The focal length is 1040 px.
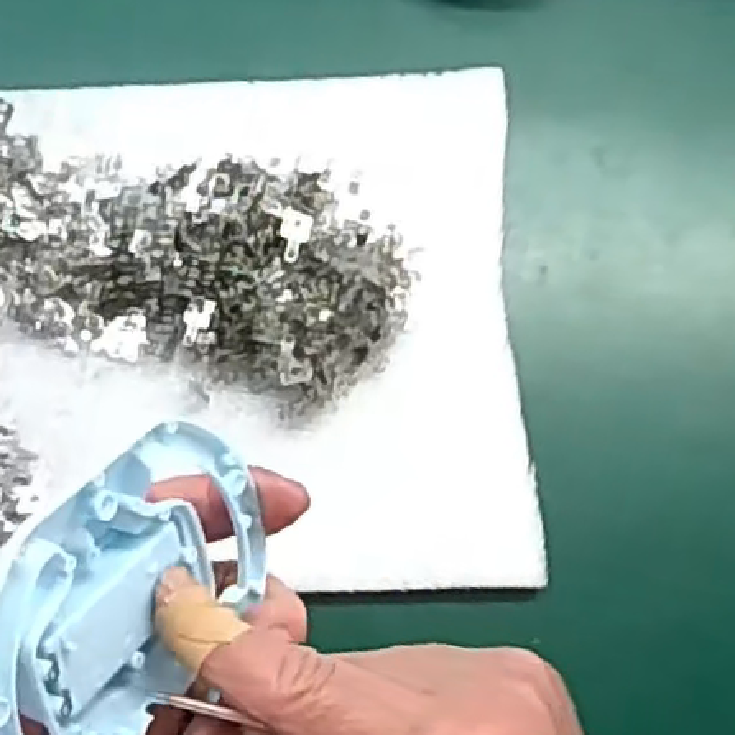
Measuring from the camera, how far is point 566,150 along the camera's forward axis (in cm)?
41.9

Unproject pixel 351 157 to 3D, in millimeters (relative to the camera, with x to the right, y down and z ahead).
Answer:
(-9, -73, 391)

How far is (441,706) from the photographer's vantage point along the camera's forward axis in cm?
23.8

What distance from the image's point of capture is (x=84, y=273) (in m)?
0.358

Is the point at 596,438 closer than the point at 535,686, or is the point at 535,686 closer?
the point at 535,686

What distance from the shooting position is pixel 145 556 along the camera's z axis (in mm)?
255

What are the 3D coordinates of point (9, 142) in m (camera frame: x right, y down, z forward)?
(-0.129, -0.081, 0.370)

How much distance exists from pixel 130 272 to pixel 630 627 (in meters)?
0.213

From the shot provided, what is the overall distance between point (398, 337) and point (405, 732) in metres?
0.168

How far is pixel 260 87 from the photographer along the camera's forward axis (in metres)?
0.398

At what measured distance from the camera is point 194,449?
261 millimetres

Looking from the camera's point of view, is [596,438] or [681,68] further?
[681,68]

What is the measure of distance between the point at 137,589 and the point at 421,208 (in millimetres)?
192

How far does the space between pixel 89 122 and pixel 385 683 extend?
0.787 feet

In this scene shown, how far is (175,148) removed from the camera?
15.14 inches

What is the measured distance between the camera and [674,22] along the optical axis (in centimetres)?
44.7

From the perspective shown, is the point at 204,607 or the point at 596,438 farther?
the point at 596,438

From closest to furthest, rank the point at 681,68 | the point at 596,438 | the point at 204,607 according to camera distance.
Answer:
the point at 204,607, the point at 596,438, the point at 681,68

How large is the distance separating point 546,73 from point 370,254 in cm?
11.0

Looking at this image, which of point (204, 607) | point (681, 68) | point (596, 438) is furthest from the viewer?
point (681, 68)

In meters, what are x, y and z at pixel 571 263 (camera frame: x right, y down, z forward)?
(0.070, -0.035, 0.404)

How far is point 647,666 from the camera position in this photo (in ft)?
1.218

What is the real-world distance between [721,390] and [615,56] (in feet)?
0.439
